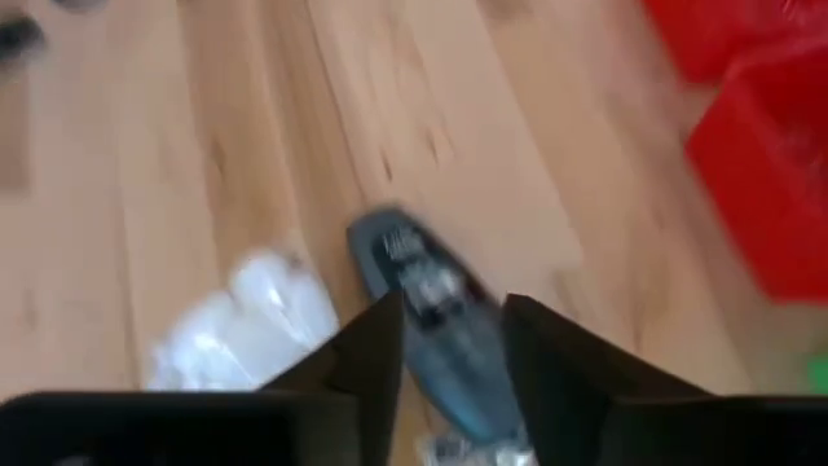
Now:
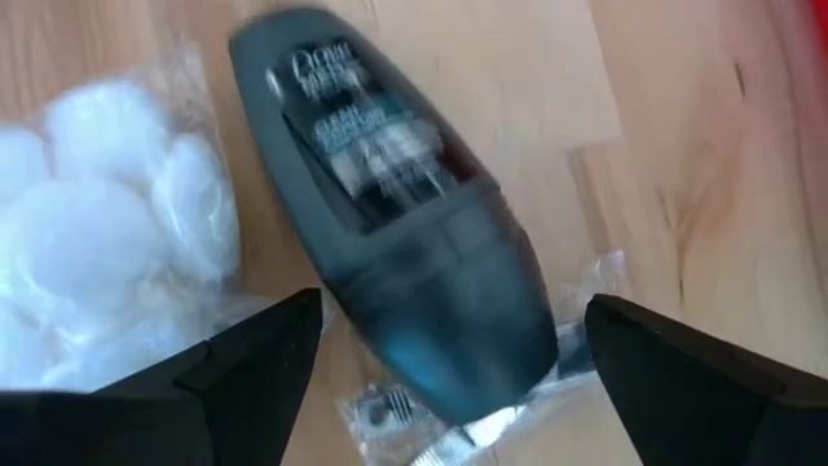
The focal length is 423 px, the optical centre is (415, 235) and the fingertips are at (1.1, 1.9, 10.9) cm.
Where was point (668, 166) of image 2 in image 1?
[617, 273]
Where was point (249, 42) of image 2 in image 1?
[359, 229]
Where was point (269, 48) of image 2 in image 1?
[371, 233]
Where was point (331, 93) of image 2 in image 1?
[406, 256]
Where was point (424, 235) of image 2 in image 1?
[456, 334]
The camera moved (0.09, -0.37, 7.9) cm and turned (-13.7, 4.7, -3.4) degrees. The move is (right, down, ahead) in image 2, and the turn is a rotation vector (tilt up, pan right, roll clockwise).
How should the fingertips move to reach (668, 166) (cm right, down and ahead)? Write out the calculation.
In image 1: (617, 273)
Lens distortion: small
Corrected for the turn = (617, 273) rotated by (13.7, -4.7, 3.4) degrees = (577, 182)
Disparity in x = 577 - 668 = -91 px
Pixels from centre = 577 - 415 = 162 px
Depth = (focal length * move right - pixels from centre * move ahead) / disparity = (423 * 0.09 - 162 * 7.9) / (-91) = (38.07 - 1279.8) / (-91) = -1241.73 / (-91) = 13.6 cm
Right of the camera = (x - centre x) * depth / focal length = (668 - 415) * 13.6 / 423 = 8.1 cm
Down from the camera = (y - centre y) * depth / focal length = (166 - 235) * 13.6 / 423 = -2.2 cm
From the fingertips = (right, down, depth) - fingertips = (8.1, -2.2, 13.6) - (1.1, 1.9, 10.9) = (7.0, -4.1, 2.7) cm
Between the fingers? no
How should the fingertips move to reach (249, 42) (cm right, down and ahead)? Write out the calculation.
In image 1: (359, 229)
Lens distortion: small
Corrected for the turn = (359, 229) rotated by (13.7, -4.7, 3.4) degrees = (324, 120)
Disparity in y = 120 - 42 = 78 px
Pixels from centre = 120 - 235 = -115 px
Depth = (focal length * move down - pixels from centre * move ahead) / disparity = (423 * (-0.37) - (-115) * 7.9) / 78 = (-156.51 - (-908.5)) / 78 = 751.99 / 78 = 9.6 cm
Right of the camera = (x - centre x) * depth / focal length = (249 - 415) * 9.6 / 423 = -3.8 cm
Down from the camera = (y - centre y) * depth / focal length = (42 - 235) * 9.6 / 423 = -4.4 cm
From the fingertips = (right, down, depth) - fingertips = (-3.8, -4.4, 9.6) - (1.1, 1.9, 10.9) = (-4.9, -6.3, -1.3) cm
Between the fingers? no
